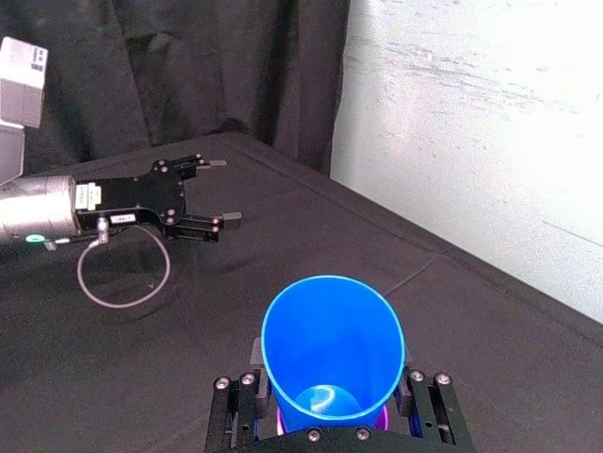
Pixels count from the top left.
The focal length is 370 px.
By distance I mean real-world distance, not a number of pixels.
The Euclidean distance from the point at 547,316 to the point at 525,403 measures 5.0 in.
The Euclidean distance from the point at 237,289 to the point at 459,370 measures 9.7 in.
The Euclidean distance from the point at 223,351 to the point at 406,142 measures 25.9 in.
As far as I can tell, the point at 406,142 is 33.1 in from the camera.
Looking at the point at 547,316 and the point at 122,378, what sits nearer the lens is the point at 122,378.
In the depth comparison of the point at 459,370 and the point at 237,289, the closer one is the point at 459,370.
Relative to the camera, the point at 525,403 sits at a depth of 12.6 in.
